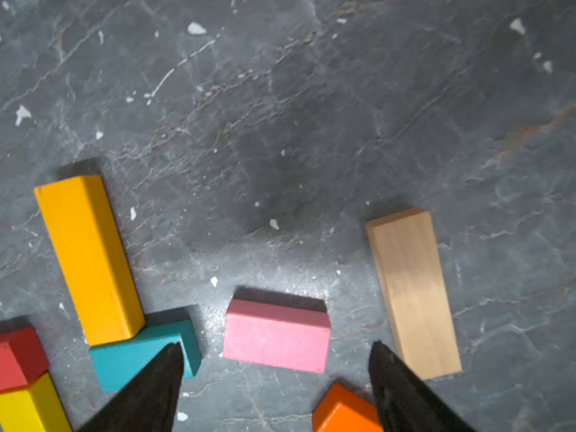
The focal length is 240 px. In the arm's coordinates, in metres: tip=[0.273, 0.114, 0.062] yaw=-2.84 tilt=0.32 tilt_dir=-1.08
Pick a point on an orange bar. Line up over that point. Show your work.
Orange bar: pixel (343, 413)
Where the gripper would land: (290, 290)
Error right in the image ≈ 0.034 m
Error up in the image ≈ -0.067 m
Image right, in the arm's axes = (cos(yaw), sin(yaw)) = (cos(-2.84), sin(-2.84)) = (-0.955, -0.297)
Image up, in the arm's axes = (-sin(yaw), cos(yaw)) = (0.297, -0.955)
Move = error right · image right + error up · image up = 0.034 · (-0.955, -0.297) + (-0.067) · (0.297, -0.955) = (-0.052, 0.054) m
Target = tip + move = (0.273, 0.114) + (-0.052, 0.054) = (0.221, 0.168) m
Distance to move = √((-0.052)² + 0.054²) = 0.075 m
Already lined up (within 0.02 m)? 0.075 ≥ 0.02, so no
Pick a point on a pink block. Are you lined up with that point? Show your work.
Pink block: pixel (279, 336)
Where the gripper would land: (290, 290)
Error right in the image ≈ -0.006 m
Error up in the image ≈ -0.020 m
Image right, in the arm's axes = (cos(yaw), sin(yaw)) = (cos(-2.84), sin(-2.84)) = (-0.955, -0.297)
Image up, in the arm's axes = (-sin(yaw), cos(yaw)) = (0.297, -0.955)
Move = error right · image right + error up · image up = -0.006 · (-0.955, -0.297) + (-0.020) · (0.297, -0.955) = (0.000, 0.021) m
Target = tip + move = (0.273, 0.114) + (0.000, 0.021) = (0.273, 0.135) m
Distance to move = √(0.000² + 0.021²) = 0.021 m
Lined up (within 0.02 m)? 0.021 ≥ 0.02, so no
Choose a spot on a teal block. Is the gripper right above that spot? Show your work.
Teal block: pixel (120, 359)
Where the gripper would land: (290, 290)
Error right in the image ≈ -0.100 m
Error up in the image ≈ -0.037 m
Image right, in the arm's axes = (cos(yaw), sin(yaw)) = (cos(-2.84), sin(-2.84)) = (-0.955, -0.297)
Image up, in the arm's axes = (-sin(yaw), cos(yaw)) = (0.297, -0.955)
Move = error right · image right + error up · image up = -0.100 · (-0.955, -0.297) + (-0.037) · (0.297, -0.955) = (0.085, 0.065) m
Target = tip + move = (0.273, 0.114) + (0.085, 0.065) = (0.358, 0.179) m
Distance to move = √(0.085² + 0.065²) = 0.107 m
Lined up (within 0.02 m)? 0.107 ≥ 0.02, so no
